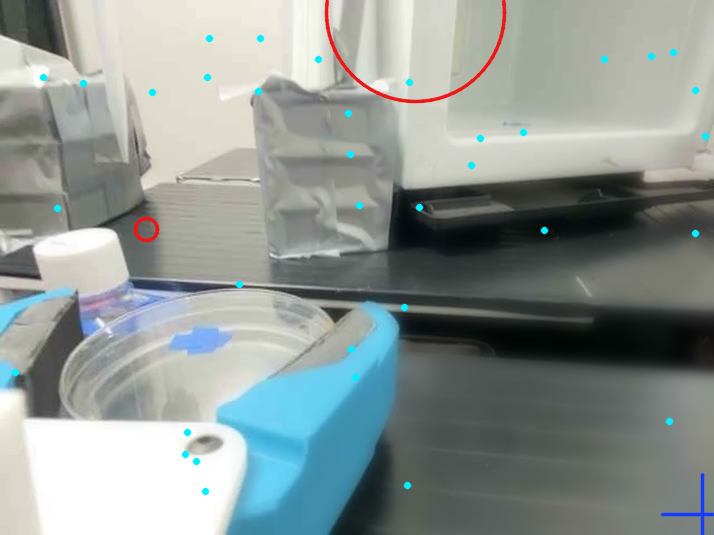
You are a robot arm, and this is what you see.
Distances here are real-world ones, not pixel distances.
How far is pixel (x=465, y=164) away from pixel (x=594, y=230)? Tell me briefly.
Somewhere around 12.3 centimetres.
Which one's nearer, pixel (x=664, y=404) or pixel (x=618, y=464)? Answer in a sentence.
Pixel (x=618, y=464) is nearer the lens.
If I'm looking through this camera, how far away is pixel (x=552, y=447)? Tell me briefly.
16.6 centimetres.
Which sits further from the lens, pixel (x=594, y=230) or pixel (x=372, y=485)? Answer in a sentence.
Pixel (x=594, y=230) is more distant.
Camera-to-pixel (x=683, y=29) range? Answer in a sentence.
It's roughly 45.2 centimetres from the lens.
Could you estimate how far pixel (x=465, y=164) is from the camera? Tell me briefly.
37.4 centimetres from the camera.
